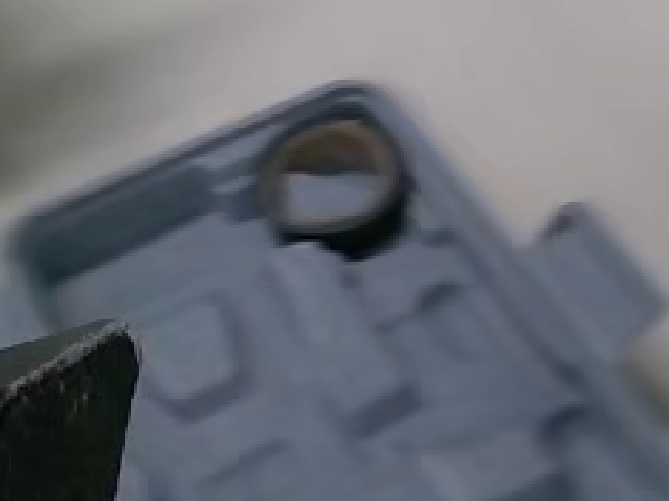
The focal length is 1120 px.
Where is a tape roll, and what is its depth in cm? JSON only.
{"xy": [331, 175], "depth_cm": 32.1}
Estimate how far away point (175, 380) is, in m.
0.284
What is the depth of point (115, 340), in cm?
9.9
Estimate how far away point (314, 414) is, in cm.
27.9
